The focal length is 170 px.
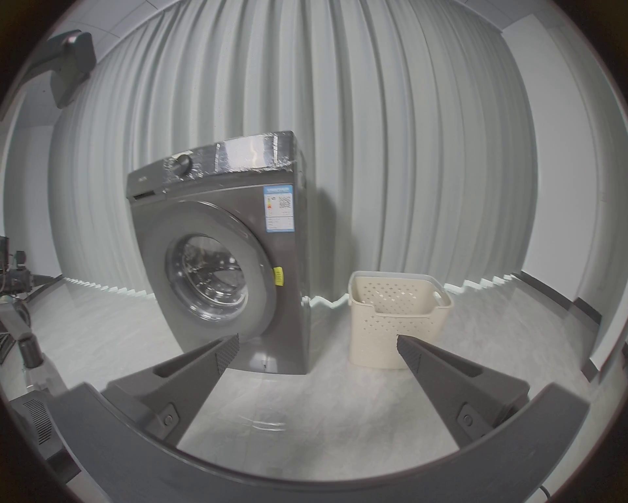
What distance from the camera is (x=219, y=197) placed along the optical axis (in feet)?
1.24

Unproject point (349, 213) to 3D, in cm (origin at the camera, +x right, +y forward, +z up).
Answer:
(20.4, 95.4, 21.9)

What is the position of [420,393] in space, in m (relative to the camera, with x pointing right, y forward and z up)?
(0.414, 0.472, -0.555)

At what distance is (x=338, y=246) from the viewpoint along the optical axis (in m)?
0.98

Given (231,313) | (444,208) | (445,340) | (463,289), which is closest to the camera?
(231,313)

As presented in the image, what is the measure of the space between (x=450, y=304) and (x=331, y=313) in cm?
66.7

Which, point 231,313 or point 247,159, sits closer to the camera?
point 247,159

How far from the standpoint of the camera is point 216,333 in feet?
1.75

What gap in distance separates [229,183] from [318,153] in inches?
25.16

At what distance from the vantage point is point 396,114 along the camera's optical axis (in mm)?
737

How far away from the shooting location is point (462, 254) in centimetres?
101.1

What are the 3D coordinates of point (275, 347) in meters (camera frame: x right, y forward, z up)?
(-0.136, 0.540, -0.340)

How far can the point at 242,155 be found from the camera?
0.34m

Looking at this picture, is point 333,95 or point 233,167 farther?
point 333,95

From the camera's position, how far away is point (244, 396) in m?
0.51

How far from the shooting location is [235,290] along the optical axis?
58.0 cm

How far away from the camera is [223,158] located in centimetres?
34.5

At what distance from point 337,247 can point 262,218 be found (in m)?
0.64

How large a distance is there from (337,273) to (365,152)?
722 millimetres

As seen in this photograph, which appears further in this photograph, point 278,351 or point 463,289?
point 463,289

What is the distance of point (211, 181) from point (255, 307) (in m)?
0.37

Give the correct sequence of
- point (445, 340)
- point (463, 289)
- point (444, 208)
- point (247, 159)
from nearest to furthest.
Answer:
1. point (247, 159)
2. point (445, 340)
3. point (444, 208)
4. point (463, 289)

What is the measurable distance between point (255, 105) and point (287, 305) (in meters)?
0.99
